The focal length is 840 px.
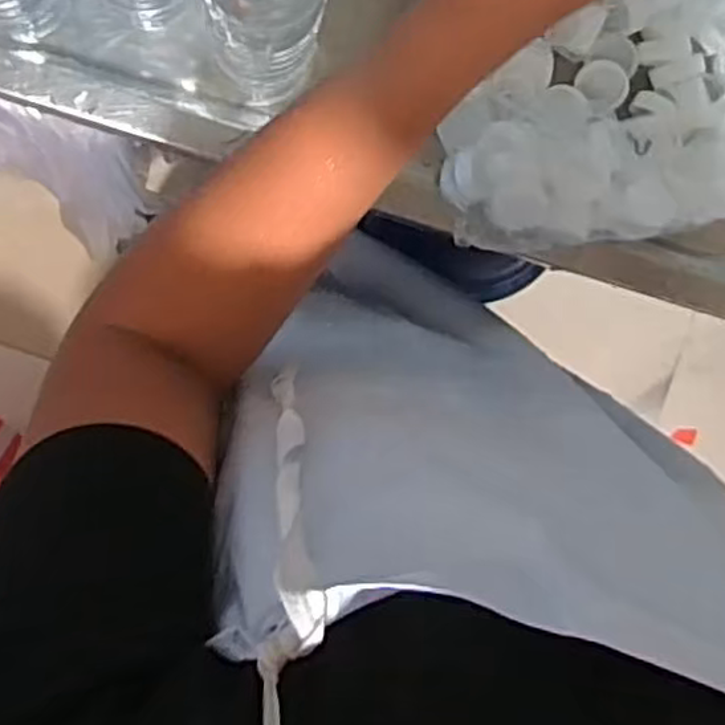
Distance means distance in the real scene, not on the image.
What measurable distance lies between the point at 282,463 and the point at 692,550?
0.14 m

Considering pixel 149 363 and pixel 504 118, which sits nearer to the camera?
pixel 149 363

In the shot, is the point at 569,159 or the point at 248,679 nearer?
the point at 248,679

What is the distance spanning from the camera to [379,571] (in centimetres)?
25.7

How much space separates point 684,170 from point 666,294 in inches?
3.36

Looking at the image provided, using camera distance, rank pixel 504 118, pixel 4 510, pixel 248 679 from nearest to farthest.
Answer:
pixel 248 679 → pixel 4 510 → pixel 504 118

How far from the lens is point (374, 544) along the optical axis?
0.27 meters

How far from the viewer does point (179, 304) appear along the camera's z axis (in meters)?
0.37

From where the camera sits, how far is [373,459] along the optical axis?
12.89 inches

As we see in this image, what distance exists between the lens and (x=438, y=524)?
28.6 centimetres

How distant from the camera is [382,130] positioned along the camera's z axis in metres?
0.33

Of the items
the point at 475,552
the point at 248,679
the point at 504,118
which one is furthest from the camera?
the point at 504,118

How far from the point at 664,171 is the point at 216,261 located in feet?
0.96

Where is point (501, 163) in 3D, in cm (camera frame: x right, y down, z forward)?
(8.2, -11.8, 49.0)

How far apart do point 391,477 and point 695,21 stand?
35.4 centimetres

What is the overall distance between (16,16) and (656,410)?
4.203 ft

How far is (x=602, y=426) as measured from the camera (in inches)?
15.74

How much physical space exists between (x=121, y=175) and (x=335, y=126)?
56.1cm

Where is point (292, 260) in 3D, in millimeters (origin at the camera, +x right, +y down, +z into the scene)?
(-31, -45, 359)

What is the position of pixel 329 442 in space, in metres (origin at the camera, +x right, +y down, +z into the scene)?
(-0.014, 0.029, 0.337)

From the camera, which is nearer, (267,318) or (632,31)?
(267,318)

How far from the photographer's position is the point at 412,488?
308mm

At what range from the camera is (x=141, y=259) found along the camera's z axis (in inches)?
14.13
